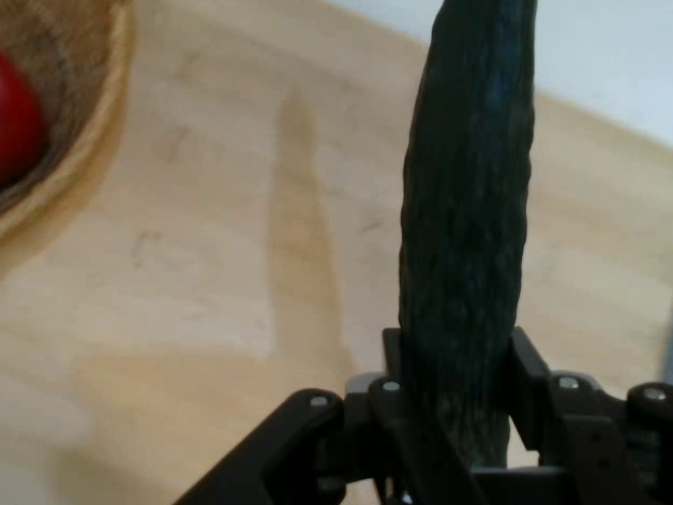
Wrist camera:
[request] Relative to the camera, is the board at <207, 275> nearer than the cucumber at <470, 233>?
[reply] No.
